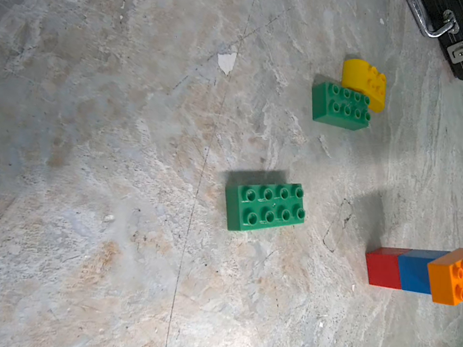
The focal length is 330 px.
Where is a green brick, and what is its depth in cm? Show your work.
Pixel: (260, 206)
Edges: (264, 185), (265, 227)
Apparent size = √((265 - 264)² + (227 - 185)²) = 42 px
Physical size ≈ 3.1 cm
Distance from the camera = focal length · physical size / apparent size = 330 · 3.1 / 42 = 24.4 cm
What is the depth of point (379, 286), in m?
0.366
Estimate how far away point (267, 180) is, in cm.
28.1
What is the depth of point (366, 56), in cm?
38.8
